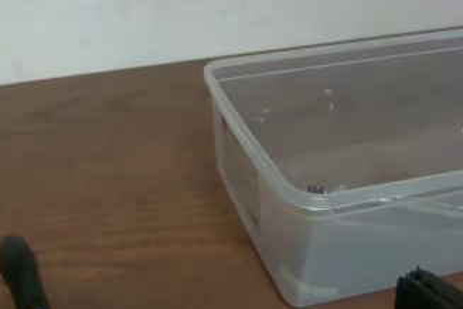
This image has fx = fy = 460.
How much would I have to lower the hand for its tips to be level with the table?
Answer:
I'd estimate 175 mm.
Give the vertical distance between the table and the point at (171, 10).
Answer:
It's 75 mm up.
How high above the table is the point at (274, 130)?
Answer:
Its height is 38 mm.
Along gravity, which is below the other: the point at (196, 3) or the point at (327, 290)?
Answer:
The point at (327, 290) is lower.
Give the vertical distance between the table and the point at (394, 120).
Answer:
Its height is 27 mm.
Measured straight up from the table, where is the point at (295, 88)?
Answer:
Its height is 75 mm.
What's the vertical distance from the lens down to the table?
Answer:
The camera is at 254 mm.
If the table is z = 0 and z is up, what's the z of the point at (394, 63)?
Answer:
It's 84 mm up.
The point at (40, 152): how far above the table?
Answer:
It's 0 mm up.
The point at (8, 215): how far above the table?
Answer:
It's 0 mm up.
